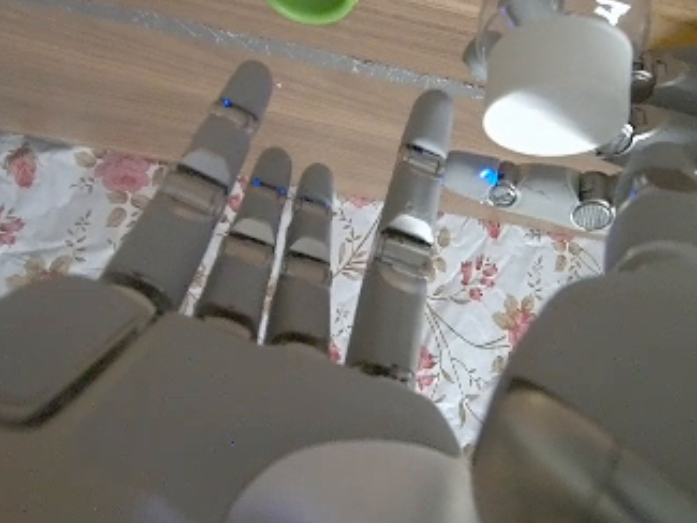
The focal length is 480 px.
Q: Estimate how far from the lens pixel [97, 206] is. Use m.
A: Roughly 0.554 metres.
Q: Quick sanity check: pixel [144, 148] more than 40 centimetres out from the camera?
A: Yep.
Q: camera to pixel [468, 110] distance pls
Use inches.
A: Roughly 15.4 inches.
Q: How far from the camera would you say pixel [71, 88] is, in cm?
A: Roughly 41.9 centimetres.
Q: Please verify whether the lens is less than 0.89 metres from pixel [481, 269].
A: Yep.
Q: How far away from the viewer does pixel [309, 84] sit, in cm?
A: Roughly 37.8 centimetres.
